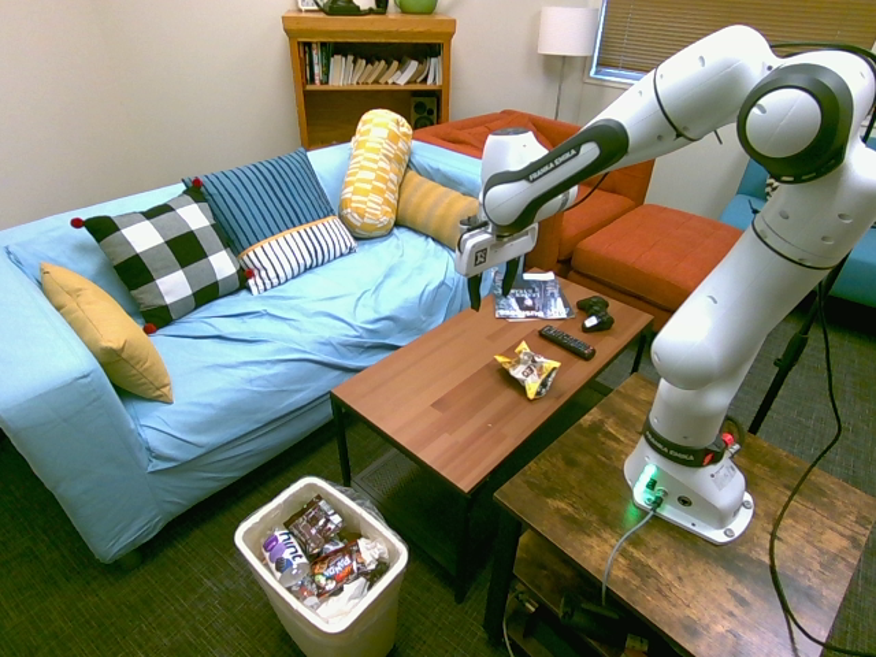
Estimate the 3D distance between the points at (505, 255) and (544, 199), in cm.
26.3
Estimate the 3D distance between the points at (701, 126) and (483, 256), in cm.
43.1
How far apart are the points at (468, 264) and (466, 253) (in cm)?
2.3
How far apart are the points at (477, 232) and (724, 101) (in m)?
0.449
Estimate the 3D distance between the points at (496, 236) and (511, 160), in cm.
14.8
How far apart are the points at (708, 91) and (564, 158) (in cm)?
18.9
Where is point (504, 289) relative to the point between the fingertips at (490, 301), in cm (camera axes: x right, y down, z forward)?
3.1, -2.7, 1.6
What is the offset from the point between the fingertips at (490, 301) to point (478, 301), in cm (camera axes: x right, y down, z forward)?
-2.9, 0.2, -4.8
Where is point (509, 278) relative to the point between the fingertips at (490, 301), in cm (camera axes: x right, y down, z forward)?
3.9, -4.8, -1.0
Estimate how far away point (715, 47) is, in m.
0.626
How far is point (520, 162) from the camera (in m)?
0.915
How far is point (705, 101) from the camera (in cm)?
65.1
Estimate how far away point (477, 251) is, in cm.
99.4
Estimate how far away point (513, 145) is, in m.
0.903
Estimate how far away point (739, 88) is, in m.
0.630
